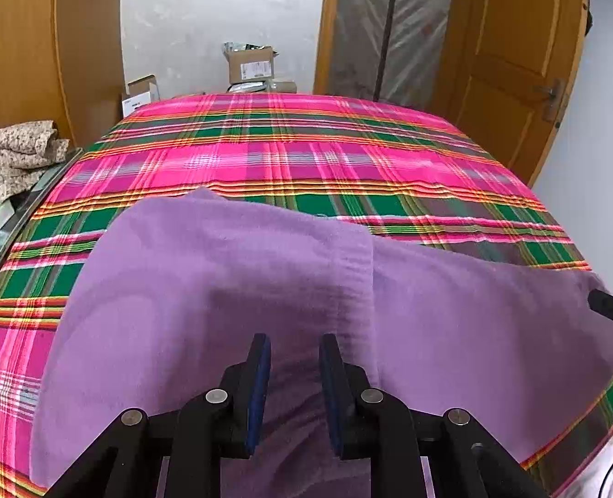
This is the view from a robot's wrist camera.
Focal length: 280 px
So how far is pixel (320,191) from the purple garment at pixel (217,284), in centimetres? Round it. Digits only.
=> 17
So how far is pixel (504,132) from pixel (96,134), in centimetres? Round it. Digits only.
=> 175
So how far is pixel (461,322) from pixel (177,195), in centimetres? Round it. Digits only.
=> 28
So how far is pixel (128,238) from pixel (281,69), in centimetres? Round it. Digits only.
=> 133
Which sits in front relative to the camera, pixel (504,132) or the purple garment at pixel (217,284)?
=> purple garment at pixel (217,284)
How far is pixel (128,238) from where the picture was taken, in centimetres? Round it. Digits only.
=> 18
